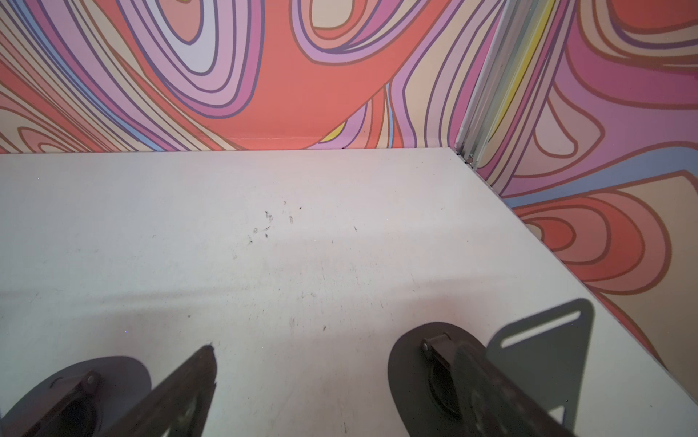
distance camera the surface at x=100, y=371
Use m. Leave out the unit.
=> 0.165
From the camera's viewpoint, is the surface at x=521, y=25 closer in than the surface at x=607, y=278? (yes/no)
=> No.
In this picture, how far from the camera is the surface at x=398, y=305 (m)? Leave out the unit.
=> 0.211
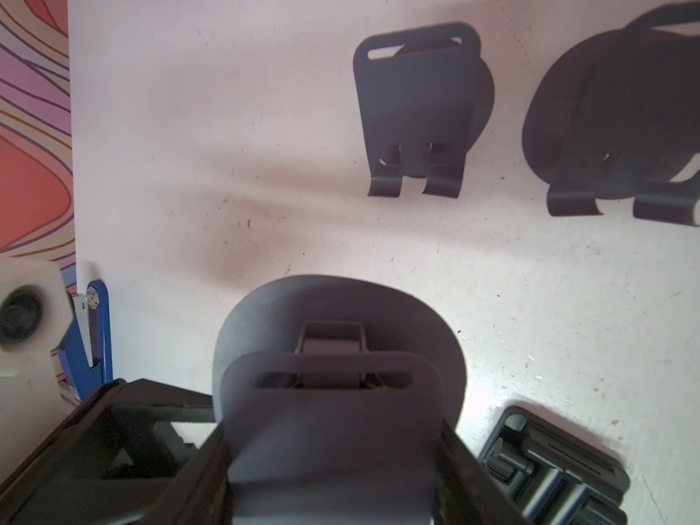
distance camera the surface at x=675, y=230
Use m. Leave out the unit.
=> 0.173
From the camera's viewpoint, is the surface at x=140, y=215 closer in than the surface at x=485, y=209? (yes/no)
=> No.
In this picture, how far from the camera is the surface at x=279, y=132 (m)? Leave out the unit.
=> 0.259
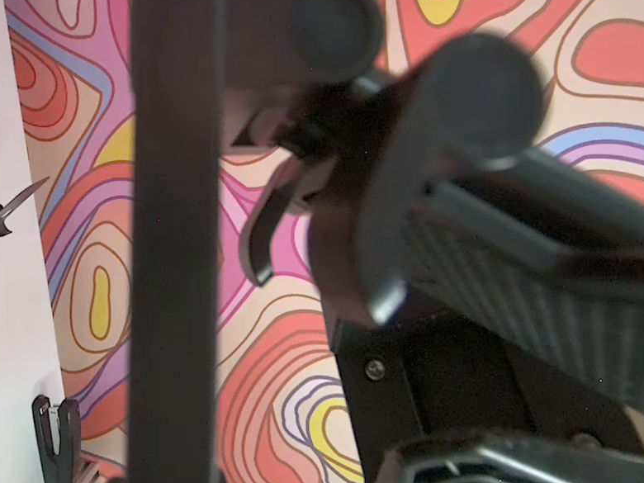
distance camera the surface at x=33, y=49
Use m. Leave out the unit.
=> 0.674
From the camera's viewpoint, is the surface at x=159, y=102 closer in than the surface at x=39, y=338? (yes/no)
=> Yes.
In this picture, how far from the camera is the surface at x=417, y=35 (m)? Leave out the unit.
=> 0.680
